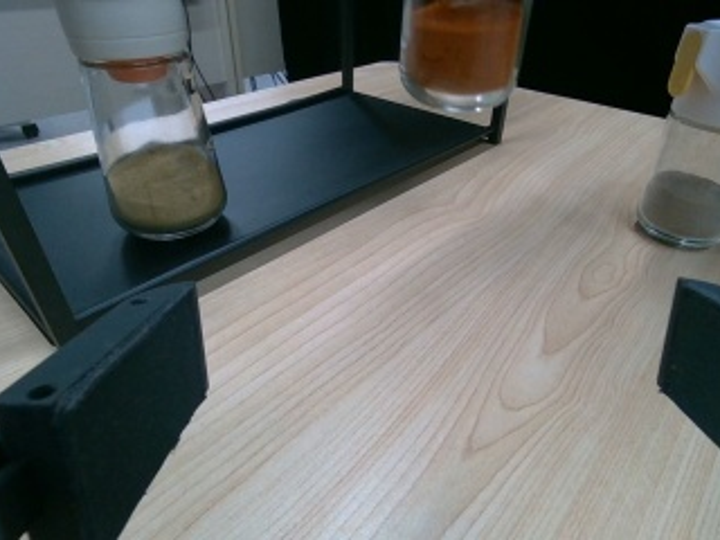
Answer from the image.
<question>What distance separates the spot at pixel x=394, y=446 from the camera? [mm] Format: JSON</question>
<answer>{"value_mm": 192}</answer>
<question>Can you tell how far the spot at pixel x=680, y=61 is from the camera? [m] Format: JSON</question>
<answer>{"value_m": 0.272}</answer>
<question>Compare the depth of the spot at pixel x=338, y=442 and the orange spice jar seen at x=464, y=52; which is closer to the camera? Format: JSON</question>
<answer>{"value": "spot at pixel x=338, y=442"}</answer>
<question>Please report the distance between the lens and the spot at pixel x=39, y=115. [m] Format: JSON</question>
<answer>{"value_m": 1.398}</answer>
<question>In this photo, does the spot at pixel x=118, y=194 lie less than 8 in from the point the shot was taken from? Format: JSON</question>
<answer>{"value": false}</answer>
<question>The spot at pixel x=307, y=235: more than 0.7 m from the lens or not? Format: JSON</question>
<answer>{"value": false}</answer>
